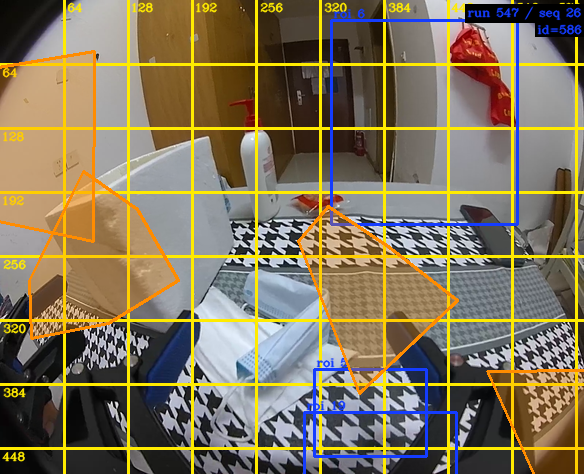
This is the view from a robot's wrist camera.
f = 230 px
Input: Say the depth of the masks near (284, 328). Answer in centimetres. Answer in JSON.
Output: {"estimate_cm": 14.6}
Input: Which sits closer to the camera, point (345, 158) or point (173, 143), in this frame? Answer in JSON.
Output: {"estimate": "point (173, 143)"}
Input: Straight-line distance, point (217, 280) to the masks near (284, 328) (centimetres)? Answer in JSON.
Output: {"estimate_cm": 15.1}
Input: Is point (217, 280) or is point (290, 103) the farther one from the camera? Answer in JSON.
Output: {"estimate": "point (290, 103)"}
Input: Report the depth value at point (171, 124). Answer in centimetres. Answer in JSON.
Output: {"estimate_cm": 120.6}
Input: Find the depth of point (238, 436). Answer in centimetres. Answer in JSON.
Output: {"estimate_cm": 12.2}
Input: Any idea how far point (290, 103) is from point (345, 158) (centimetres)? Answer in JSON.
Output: {"estimate_cm": 130.4}
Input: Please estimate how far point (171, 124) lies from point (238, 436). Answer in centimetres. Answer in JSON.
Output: {"estimate_cm": 168.2}
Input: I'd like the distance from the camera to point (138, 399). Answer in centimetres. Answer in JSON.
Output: {"estimate_cm": 4.5}
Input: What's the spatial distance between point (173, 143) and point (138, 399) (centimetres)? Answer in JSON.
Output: {"estimate_cm": 168.2}
